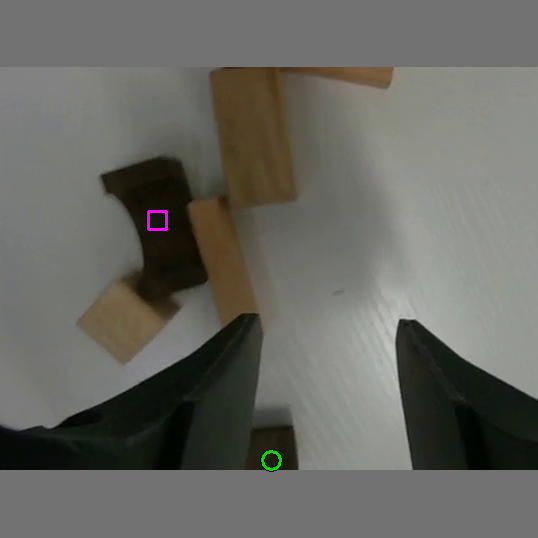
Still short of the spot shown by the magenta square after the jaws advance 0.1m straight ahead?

No.

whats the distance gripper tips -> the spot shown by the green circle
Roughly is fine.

My estimate: 0.13m.

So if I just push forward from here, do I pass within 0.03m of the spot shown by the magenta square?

No.

